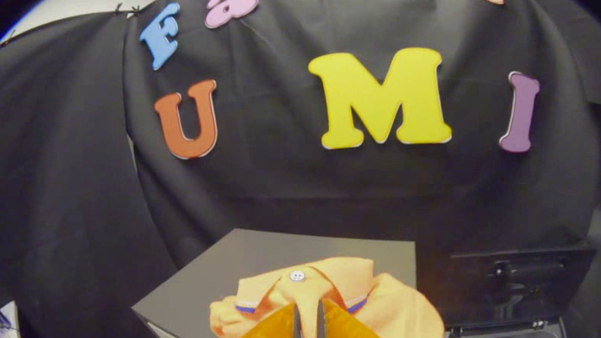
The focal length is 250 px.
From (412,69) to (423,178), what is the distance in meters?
0.361

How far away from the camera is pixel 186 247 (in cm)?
98.5

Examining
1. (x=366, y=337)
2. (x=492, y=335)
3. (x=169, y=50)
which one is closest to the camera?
(x=366, y=337)

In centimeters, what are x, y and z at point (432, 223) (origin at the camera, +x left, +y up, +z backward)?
(-42.0, -18.8, -69.5)

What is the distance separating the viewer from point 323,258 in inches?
14.73

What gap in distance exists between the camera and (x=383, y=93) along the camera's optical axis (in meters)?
0.616

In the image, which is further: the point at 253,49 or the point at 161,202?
the point at 161,202

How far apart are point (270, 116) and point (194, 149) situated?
0.331 metres

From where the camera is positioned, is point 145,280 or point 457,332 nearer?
point 457,332

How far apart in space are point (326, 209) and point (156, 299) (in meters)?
0.589

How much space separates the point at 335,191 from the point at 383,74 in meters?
0.420

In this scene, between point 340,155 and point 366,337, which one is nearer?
point 366,337

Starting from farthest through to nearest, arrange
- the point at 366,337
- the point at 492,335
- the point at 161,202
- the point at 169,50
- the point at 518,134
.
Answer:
the point at 161,202 → the point at 169,50 → the point at 518,134 → the point at 492,335 → the point at 366,337

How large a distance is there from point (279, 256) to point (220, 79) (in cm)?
66.7

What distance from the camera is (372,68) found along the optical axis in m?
0.602

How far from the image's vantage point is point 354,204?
0.747 m

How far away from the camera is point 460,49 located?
50.7cm

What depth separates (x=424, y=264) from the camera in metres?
0.738

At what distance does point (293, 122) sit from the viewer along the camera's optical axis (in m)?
0.724

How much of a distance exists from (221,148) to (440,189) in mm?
714

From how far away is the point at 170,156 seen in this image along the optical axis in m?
0.898

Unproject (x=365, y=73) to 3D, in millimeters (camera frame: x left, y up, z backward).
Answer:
(-169, 301, -611)

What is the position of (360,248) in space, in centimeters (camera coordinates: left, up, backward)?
(-10.3, -15.4, -39.7)
